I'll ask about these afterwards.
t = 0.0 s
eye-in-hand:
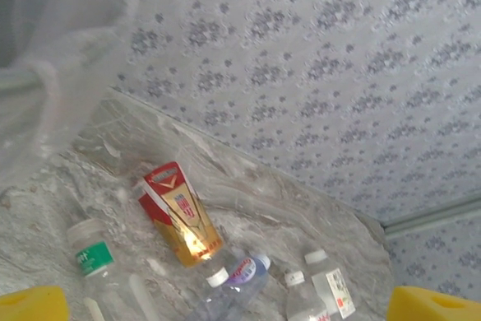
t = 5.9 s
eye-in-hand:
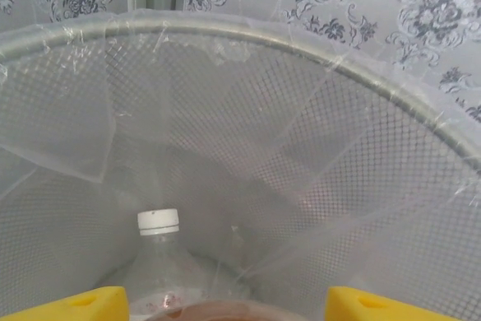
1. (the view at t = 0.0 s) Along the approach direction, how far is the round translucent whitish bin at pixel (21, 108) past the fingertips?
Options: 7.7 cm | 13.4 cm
7.7 cm
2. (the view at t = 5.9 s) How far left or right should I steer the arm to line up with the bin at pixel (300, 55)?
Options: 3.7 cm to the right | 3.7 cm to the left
3.7 cm to the right
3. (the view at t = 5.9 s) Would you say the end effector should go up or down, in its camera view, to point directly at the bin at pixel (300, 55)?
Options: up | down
up
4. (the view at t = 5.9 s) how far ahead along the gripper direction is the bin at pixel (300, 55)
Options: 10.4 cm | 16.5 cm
10.4 cm
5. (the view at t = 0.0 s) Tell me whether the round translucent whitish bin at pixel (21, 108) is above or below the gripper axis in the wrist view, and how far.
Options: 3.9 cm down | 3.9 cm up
3.9 cm up
